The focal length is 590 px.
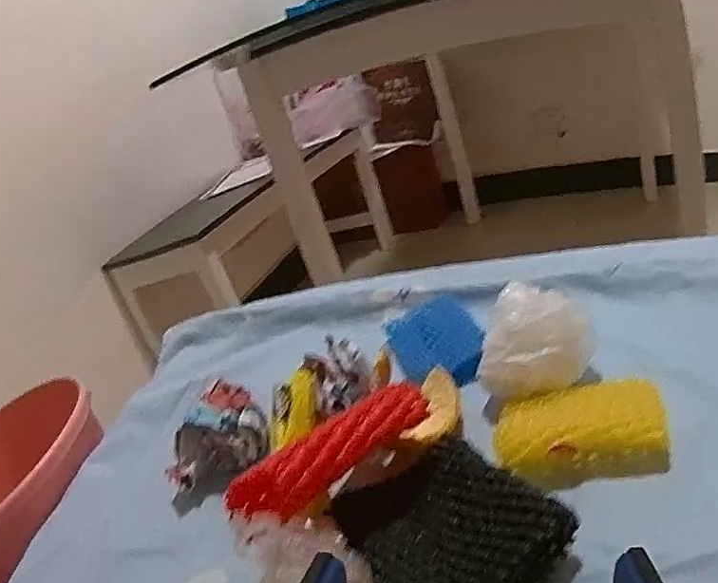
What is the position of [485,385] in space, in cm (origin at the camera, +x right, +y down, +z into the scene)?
(6.5, 4.9, 29.5)

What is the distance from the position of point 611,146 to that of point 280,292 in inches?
47.18

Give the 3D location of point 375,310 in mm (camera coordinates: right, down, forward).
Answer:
(12, 15, 441)

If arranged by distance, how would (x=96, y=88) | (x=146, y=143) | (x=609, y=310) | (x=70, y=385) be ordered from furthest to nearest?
(x=146, y=143) > (x=96, y=88) > (x=70, y=385) > (x=609, y=310)

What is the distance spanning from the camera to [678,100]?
0.681 meters

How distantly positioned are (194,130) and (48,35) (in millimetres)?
559

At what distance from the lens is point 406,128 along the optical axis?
6.254ft

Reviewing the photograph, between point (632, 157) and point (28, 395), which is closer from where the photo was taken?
point (28, 395)

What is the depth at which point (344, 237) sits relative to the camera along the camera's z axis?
2.175m

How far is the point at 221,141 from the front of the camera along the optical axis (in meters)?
1.719

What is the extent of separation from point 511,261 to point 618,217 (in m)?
1.411

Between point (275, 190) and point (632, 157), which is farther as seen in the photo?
point (632, 157)

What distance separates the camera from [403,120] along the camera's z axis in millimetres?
1897

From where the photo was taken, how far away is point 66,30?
118.0cm

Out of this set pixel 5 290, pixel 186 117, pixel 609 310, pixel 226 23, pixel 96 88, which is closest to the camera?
pixel 609 310

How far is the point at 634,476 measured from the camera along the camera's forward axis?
0.221 metres

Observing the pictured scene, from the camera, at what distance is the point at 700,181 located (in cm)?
72.1

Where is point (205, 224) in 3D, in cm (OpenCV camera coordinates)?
(-31.7, -14.5, 118.0)

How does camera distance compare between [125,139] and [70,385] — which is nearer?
[70,385]

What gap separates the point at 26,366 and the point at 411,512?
41.97 inches

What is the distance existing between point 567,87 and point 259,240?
3.640 ft

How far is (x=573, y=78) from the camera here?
176.4 cm

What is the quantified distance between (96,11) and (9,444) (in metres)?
1.183
